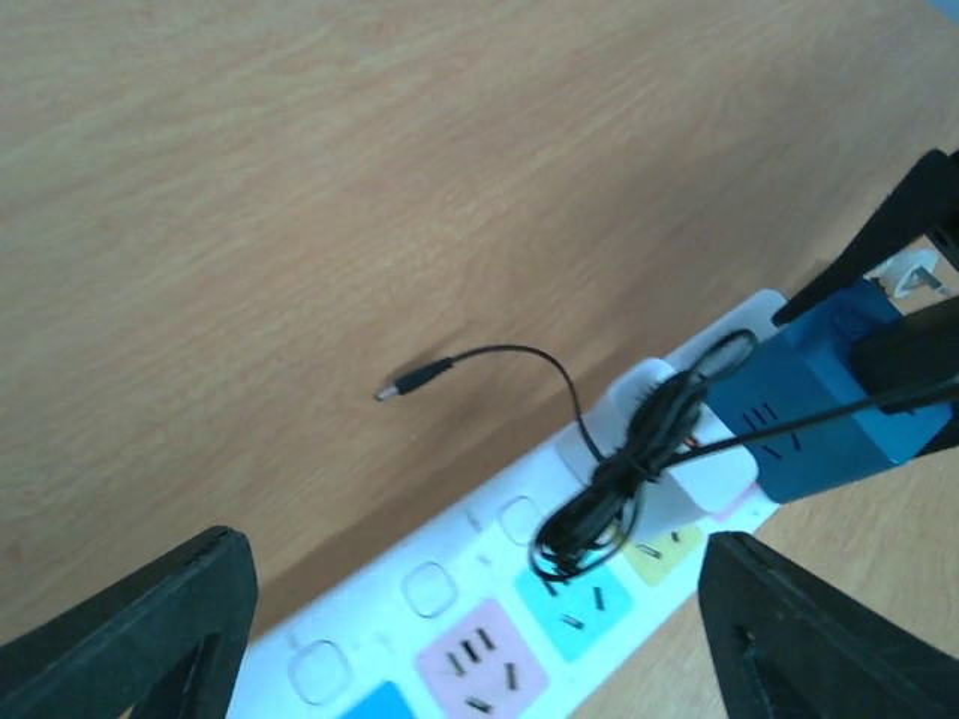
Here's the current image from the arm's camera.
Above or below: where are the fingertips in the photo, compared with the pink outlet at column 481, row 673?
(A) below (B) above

(B) above

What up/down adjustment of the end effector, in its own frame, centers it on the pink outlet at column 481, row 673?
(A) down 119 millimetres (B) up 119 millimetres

(A) down 119 millimetres

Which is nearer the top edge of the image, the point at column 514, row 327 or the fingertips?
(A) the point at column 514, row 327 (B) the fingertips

(A) the point at column 514, row 327

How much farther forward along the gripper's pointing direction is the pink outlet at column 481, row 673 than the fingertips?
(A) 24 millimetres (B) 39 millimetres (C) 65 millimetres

(C) 65 millimetres

